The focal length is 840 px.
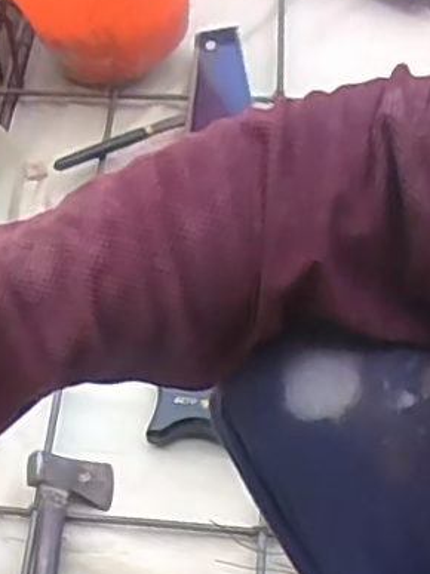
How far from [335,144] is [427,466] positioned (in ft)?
0.404

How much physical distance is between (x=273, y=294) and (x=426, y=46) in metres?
0.970

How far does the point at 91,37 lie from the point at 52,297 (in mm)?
714

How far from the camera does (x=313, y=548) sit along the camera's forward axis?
356 millimetres

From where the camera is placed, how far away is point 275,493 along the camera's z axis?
35.7 centimetres

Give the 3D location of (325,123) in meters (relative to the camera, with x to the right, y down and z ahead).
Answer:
(0.036, -0.053, 0.306)

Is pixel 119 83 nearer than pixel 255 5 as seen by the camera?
Yes

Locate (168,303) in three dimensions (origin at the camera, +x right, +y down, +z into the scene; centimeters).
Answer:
(-1.6, 0.6, 29.5)

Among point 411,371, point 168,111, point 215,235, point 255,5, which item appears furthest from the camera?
point 255,5

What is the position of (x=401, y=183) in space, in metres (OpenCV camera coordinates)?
(0.059, -0.032, 0.294)

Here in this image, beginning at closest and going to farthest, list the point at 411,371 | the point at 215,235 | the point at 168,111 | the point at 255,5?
the point at 215,235 → the point at 411,371 → the point at 168,111 → the point at 255,5

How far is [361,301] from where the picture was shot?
312 mm

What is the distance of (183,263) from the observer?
293mm

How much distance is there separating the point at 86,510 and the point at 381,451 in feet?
1.312

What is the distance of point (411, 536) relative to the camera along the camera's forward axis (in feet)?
1.087

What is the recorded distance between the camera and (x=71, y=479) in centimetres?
66.6

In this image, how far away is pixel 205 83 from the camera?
106.5 cm

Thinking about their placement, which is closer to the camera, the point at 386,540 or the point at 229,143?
the point at 229,143

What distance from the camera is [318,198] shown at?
0.971 feet

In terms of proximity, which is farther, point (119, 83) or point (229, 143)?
point (119, 83)

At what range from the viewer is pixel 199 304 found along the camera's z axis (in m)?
0.297

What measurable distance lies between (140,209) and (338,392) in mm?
102

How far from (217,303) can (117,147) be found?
636 millimetres
